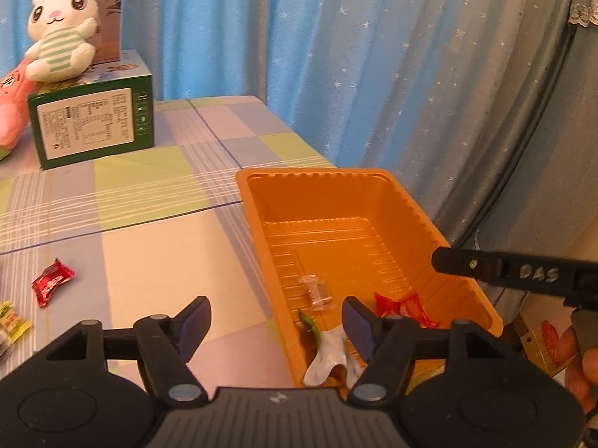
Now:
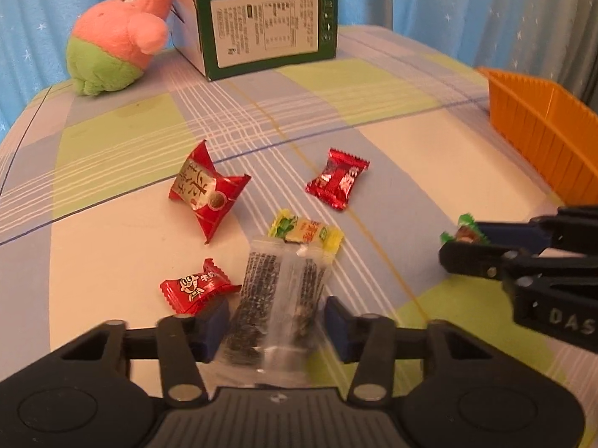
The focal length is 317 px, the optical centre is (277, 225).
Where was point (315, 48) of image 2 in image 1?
[131, 139]
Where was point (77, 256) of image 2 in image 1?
out of view
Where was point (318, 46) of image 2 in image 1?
[133, 137]
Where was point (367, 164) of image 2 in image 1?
[72, 274]
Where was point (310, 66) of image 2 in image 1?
[121, 158]
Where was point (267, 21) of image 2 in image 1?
[84, 120]
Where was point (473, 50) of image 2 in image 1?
[371, 117]
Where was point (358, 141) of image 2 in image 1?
[94, 248]
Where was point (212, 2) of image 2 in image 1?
[39, 107]
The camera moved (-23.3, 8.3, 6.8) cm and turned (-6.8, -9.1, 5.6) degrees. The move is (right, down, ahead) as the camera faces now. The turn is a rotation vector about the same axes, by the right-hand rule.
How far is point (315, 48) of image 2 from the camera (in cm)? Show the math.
Match in image 1: (131, 139)
Lens distortion: too large to triangulate
Depth by eye ≈ 40.6 cm
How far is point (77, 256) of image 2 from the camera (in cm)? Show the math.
Match in image 1: out of view, so can't triangulate
Depth by eye ≈ 19.6 cm
